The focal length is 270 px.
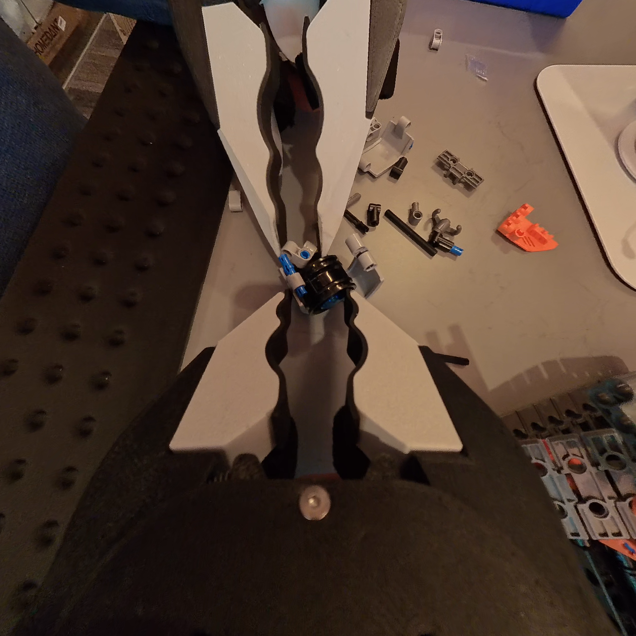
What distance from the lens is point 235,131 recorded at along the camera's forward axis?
121 mm

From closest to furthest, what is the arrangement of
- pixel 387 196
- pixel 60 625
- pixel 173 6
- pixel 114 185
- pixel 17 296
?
pixel 60 625 < pixel 173 6 < pixel 17 296 < pixel 114 185 < pixel 387 196

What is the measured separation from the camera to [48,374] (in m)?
0.13

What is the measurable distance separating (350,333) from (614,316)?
0.680ft

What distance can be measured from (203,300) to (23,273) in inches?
3.65

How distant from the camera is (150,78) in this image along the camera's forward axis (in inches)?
7.44

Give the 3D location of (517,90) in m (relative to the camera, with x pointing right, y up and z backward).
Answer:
(0.179, 0.204, -0.240)

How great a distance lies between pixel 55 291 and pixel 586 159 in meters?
0.39

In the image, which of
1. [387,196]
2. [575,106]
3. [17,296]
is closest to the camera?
[17,296]

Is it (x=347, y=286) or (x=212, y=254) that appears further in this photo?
(x=212, y=254)

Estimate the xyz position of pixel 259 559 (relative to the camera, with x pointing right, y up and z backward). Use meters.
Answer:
(-0.009, -0.039, -0.043)

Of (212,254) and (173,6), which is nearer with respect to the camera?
(173,6)

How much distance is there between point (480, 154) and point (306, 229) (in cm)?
15.9

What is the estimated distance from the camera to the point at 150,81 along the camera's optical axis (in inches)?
7.41

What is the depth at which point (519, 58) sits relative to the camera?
0.25m

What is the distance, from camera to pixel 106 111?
0.18 m

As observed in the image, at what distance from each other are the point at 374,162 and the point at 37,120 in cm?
21.3

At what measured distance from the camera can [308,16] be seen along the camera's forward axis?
11.9 centimetres

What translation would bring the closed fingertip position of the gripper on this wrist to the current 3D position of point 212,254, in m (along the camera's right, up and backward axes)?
(-0.071, 0.028, -0.027)

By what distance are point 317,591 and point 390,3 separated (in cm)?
17.2

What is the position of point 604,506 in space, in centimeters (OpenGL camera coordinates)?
(11.1, -7.3, -10.3)

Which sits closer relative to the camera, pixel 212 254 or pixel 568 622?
pixel 568 622

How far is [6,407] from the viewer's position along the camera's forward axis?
0.13m

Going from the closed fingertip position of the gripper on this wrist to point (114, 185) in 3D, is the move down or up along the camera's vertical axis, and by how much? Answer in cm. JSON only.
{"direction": "up", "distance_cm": 6.7}

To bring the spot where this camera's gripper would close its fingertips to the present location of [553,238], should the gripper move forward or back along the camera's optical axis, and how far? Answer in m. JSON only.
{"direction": "forward", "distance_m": 0.046}

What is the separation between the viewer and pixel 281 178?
19.9 centimetres

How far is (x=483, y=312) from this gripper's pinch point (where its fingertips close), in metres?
0.11
